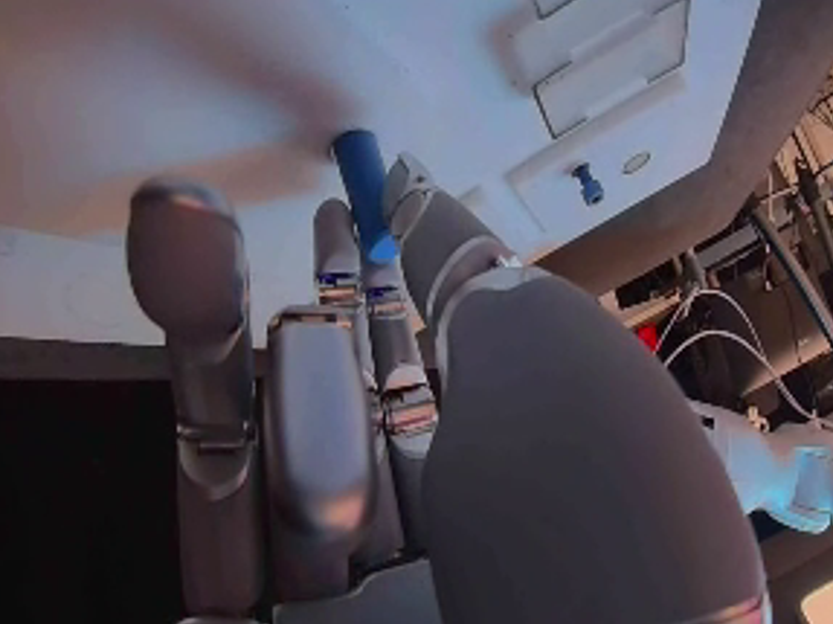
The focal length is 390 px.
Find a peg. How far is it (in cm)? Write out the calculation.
Position in the image: (364, 187)
Edges: (350, 131), (386, 262)
Apparent span = √((386 - 350)² + (262 - 131)²) = 136 px
True span ≈ 4.4 cm
Distance from the camera = focal length · true span / apparent span = 390 · 4.4 / 136 = 12.6 cm
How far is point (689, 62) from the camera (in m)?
0.176
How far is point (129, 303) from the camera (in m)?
0.165
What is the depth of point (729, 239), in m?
1.199
